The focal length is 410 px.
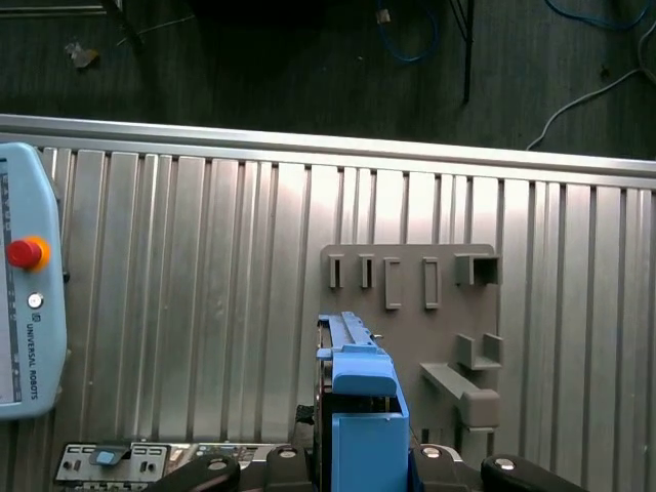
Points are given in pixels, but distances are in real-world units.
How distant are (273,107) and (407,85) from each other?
453 millimetres

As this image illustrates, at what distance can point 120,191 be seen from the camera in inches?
18.73

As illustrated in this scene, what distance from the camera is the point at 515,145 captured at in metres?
1.36

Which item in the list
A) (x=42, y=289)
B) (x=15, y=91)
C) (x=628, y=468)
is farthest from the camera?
(x=15, y=91)

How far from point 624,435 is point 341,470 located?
55.8 centimetres

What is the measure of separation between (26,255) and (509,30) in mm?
1544

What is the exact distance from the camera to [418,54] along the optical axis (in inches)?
53.35

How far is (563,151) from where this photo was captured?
136.8cm

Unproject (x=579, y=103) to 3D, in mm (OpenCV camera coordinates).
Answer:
(864, -510, 1377)

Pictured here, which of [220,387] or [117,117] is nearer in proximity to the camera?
[220,387]

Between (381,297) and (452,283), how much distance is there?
86 mm

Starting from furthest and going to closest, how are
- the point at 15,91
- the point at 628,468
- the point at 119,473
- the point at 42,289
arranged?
the point at 15,91 → the point at 628,468 → the point at 42,289 → the point at 119,473

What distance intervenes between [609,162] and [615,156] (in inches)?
43.24

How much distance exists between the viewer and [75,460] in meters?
0.34

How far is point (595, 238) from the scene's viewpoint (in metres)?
0.50

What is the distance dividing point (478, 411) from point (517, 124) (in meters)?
1.28

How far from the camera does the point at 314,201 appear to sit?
1.595 ft

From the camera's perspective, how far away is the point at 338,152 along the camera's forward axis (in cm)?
49.1

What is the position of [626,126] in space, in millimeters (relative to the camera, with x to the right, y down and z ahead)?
(1030, -431, 1383)

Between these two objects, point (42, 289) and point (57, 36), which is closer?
point (42, 289)

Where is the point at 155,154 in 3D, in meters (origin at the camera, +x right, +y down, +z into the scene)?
(-0.206, -0.116, 0.480)

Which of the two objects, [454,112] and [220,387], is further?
[454,112]

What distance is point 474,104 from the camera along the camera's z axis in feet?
4.45
